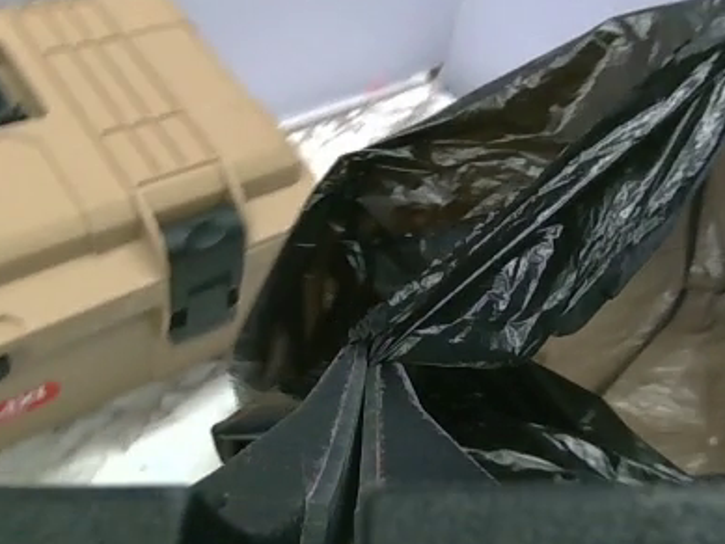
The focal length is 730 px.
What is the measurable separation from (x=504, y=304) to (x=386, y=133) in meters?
0.695

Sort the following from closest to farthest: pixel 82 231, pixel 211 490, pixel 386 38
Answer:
pixel 211 490 → pixel 82 231 → pixel 386 38

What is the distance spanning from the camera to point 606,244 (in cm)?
16.2

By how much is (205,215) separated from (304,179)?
80 mm

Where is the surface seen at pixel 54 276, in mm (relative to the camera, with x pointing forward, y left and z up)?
(410, 168, -2)

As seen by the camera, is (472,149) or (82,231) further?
(82,231)

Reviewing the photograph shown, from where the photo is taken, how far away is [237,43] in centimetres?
69.8

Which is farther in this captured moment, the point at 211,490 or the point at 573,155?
the point at 573,155

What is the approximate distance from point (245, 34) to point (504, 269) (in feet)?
1.983

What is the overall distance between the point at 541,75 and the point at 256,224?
286mm

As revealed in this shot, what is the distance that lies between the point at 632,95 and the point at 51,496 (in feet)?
0.543

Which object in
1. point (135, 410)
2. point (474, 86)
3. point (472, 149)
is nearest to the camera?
point (472, 149)

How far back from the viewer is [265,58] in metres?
0.735

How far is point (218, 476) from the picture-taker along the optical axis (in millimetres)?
85

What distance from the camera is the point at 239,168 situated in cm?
45.1

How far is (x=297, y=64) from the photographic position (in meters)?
0.772

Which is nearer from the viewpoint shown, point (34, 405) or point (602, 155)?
point (602, 155)

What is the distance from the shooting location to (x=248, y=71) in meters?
0.733

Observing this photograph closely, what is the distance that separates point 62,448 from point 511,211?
1.582ft

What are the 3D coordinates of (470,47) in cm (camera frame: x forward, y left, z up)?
(89.2, -13.4, 27.6)

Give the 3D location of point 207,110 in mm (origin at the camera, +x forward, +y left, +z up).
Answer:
(475, 99, 104)

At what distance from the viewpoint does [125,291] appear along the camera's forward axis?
42.1 cm

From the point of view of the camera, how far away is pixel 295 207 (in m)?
0.478
